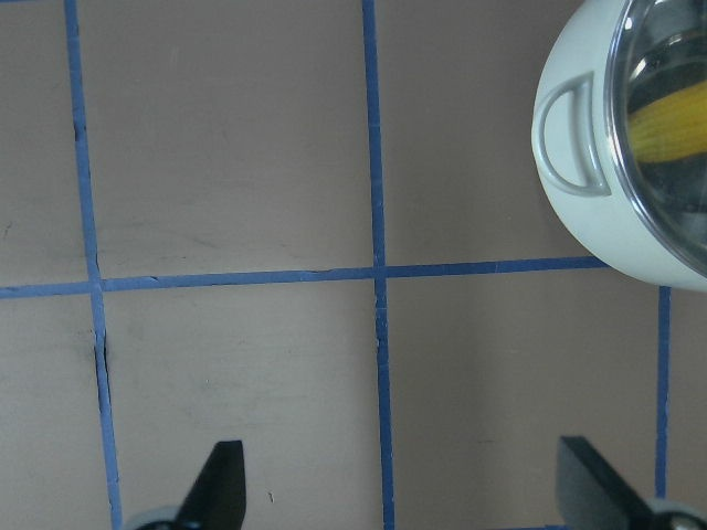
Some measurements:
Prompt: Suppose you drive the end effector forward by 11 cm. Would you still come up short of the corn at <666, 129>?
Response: Yep.

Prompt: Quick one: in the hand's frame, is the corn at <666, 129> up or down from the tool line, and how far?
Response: Up by 129 mm.

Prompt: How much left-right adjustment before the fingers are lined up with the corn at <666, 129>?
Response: Right by 193 mm.

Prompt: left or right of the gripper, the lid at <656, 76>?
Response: Right.

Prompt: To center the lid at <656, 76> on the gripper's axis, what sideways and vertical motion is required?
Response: Right by 198 mm, up by 169 mm.

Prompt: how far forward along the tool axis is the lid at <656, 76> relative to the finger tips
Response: 214 mm.

